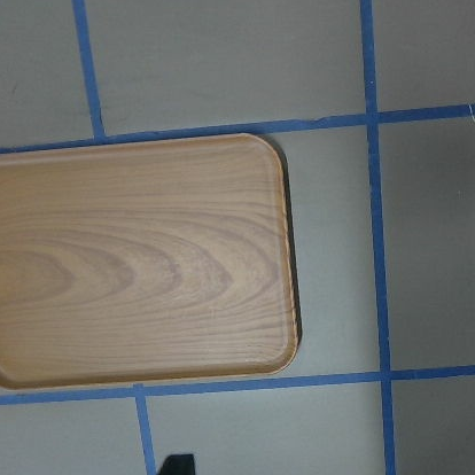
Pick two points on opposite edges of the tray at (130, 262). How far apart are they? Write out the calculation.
Actual size ~ 22.2 cm
Edge pixels: (112, 146), (131, 380)
Size in the image = sqrt((131 - 112)**2 + (380 - 146)**2) = 235 px
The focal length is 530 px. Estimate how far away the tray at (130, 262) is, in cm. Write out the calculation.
Distance = focal length * actual size / size in the image = 530 * 22.2 / 235 = 50.1 cm
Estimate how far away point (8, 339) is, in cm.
51.1
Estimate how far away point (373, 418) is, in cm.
51.9
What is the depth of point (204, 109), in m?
0.464
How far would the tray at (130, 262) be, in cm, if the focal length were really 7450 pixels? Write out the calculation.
Distance = focal length * actual size / size in the image = 7450 * 22.2 / 235 = 703.8 cm
